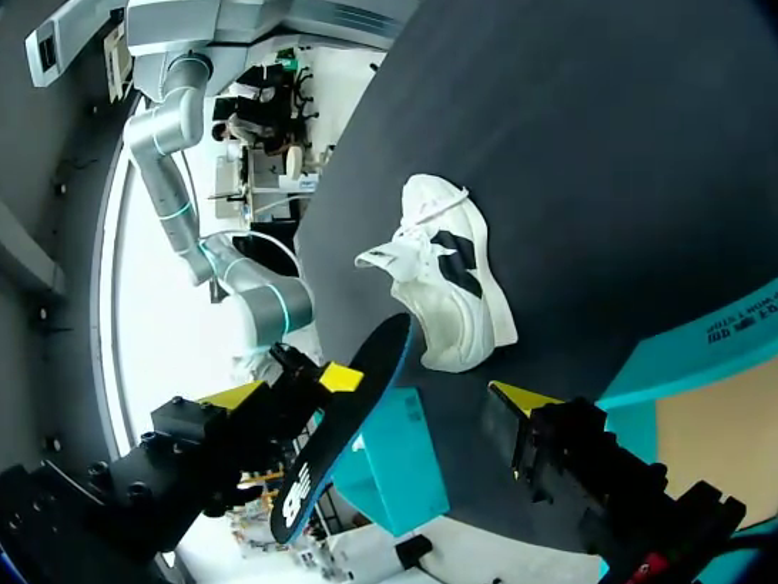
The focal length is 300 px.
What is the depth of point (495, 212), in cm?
36.9
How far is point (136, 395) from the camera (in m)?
2.29
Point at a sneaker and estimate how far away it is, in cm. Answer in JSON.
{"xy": [446, 282], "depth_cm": 34.4}
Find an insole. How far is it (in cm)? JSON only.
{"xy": [308, 472], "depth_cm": 20.6}
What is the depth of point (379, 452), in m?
0.48
